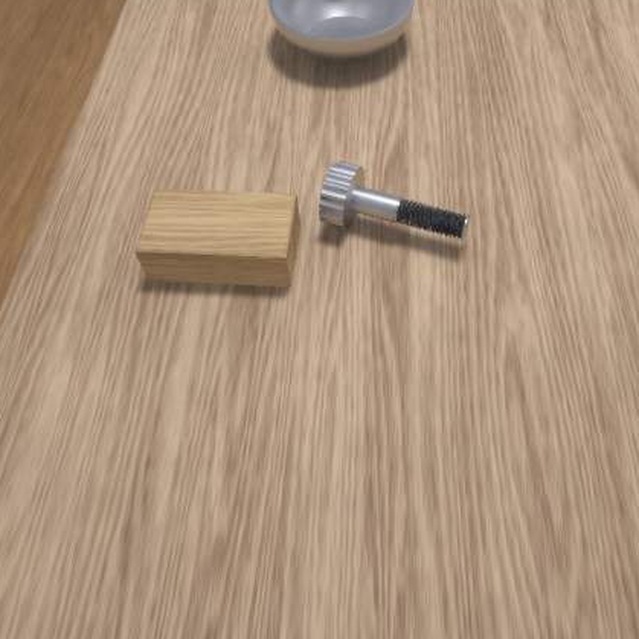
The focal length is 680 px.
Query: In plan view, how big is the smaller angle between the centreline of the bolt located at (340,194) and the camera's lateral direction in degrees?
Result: 22 degrees
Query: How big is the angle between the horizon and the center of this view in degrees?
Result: 57 degrees
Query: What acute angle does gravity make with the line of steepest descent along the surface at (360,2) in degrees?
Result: 46 degrees
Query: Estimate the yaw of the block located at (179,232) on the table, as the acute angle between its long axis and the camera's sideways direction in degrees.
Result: 6 degrees
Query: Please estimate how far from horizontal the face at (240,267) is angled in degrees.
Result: 90 degrees
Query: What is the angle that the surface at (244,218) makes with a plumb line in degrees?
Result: 90 degrees
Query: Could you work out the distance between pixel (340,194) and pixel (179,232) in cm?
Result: 9 cm
